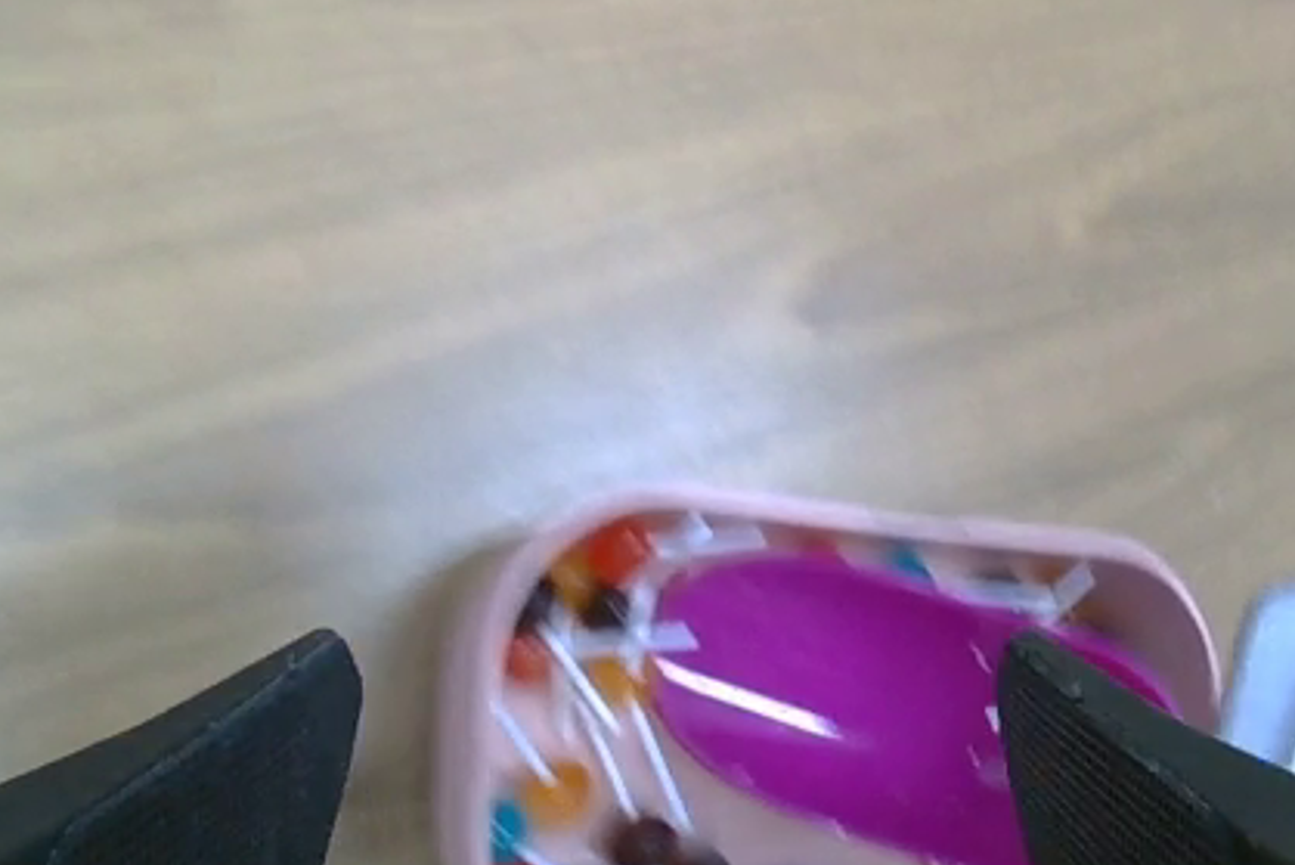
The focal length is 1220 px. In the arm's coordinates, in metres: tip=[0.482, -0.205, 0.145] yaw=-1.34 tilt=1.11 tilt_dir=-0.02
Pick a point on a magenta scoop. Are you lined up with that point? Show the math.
Magenta scoop: at (831, 692)
Spot straight below the gripper: (429, 683)
Error right in the picture ≈ 0.088 m
Error up in the picture ≈ -0.002 m
Picture right, in the arm's axes = (cos(yaw), sin(yaw)) = (cos(-1.34), sin(-1.34)) = (0.229, -0.973)
Picture up, in the arm's axes = (-sin(yaw), cos(yaw)) = (0.973, 0.229)
Move = error right × picture right + error up × picture up = 0.088 × (0.229, -0.973) + (-0.002) × (0.973, 0.229) = (0.018, -0.086) m
Goal = tip + move = (0.482, -0.205) + (0.018, -0.086) = (0.500, -0.291) m
Distance to move = √(0.018² + (-0.086)²) = 0.088 m
Lined up (within 0.02 m)? 0.088 ≥ 0.02, so no
